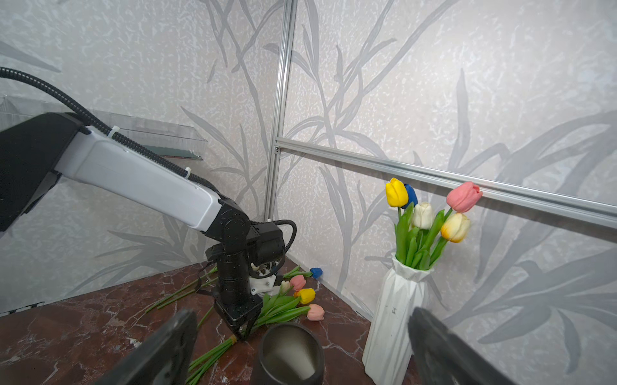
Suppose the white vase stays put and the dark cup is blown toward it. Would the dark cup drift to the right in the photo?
Yes

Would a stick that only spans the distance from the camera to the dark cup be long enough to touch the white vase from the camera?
No

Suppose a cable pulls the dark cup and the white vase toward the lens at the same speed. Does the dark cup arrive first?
Yes

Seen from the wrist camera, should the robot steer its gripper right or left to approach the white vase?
Right

